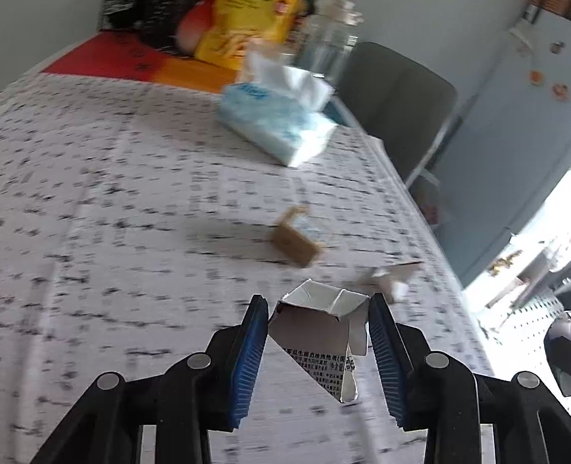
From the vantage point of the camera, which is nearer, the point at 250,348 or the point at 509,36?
the point at 250,348

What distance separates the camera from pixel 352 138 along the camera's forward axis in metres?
0.55

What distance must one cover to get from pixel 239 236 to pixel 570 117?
44.94 inches

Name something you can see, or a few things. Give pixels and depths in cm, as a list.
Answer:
- table (62,254): 20.2 cm
- yellow snack bag (255,20): 54.9 cm
- soft tissue pack (278,122): 37.9 cm

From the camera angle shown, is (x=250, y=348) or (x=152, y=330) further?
(x=152, y=330)

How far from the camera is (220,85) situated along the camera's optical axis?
0.52 m

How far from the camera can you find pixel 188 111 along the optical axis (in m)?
0.42

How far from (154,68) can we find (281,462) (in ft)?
2.01

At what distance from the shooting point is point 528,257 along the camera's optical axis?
112.2cm

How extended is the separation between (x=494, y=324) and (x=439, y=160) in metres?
0.99

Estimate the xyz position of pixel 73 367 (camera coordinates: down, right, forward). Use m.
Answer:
(0.086, -0.137, 0.152)

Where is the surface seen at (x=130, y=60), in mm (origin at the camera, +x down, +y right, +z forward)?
(-334, -317, 499)

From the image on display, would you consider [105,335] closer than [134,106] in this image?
Yes

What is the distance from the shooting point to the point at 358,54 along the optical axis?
34.98 inches

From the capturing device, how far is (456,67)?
972 mm

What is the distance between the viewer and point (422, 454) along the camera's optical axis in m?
0.18

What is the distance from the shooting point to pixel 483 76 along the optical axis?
0.99 meters

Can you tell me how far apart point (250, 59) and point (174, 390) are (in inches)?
15.91
